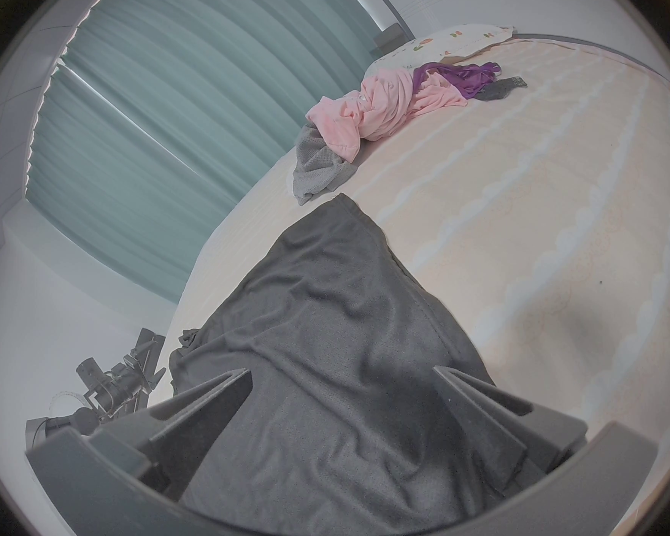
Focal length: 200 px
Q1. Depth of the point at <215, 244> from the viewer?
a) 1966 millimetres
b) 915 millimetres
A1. b

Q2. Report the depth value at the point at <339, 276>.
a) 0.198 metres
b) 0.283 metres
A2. a

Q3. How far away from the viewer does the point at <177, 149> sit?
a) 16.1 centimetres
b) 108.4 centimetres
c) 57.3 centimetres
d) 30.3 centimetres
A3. b

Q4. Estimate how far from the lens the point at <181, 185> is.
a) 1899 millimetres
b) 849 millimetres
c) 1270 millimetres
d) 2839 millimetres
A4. c

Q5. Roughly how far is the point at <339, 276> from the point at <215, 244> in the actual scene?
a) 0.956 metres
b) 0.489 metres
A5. a

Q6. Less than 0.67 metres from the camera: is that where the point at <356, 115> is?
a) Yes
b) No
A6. a

